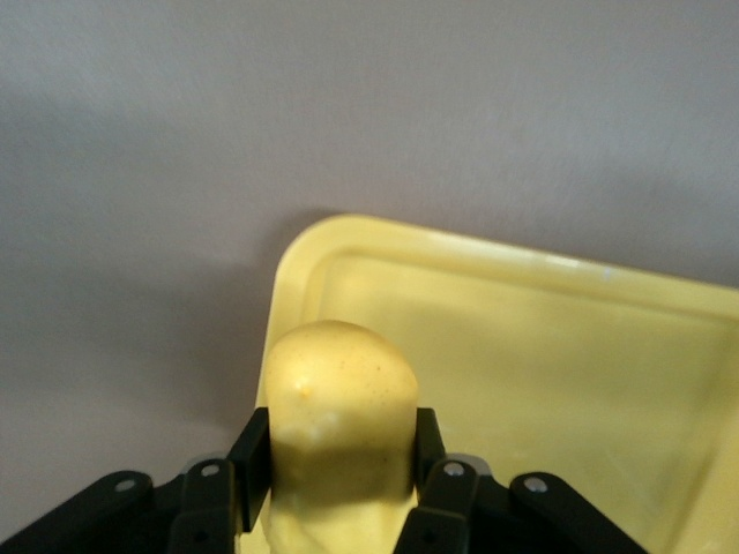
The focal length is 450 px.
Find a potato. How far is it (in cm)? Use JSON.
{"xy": [340, 386], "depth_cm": 14.0}
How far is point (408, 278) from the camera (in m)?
0.239
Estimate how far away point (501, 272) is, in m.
0.238
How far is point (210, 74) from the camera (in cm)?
20.9
